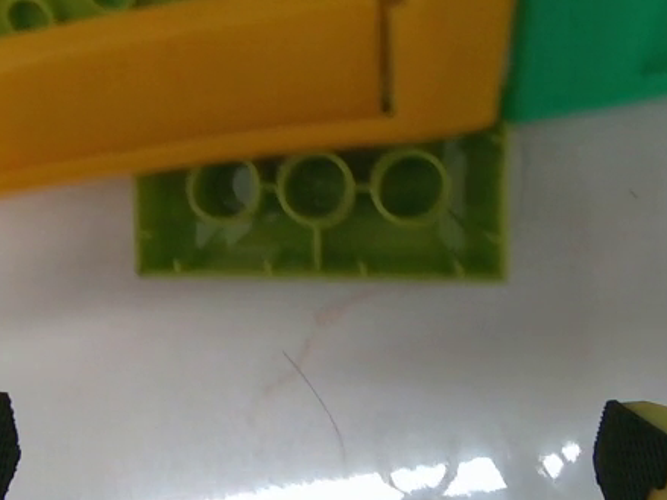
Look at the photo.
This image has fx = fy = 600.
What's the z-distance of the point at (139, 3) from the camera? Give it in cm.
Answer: approximately 10.4 centimeters
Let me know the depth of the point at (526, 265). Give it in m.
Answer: approximately 0.123 meters
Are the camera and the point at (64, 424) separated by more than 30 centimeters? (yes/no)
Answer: no
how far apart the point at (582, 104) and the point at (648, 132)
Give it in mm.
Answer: approximately 43 millimeters
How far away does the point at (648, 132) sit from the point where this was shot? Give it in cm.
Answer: approximately 11.7 centimeters
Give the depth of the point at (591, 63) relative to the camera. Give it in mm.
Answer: approximately 78 millimeters
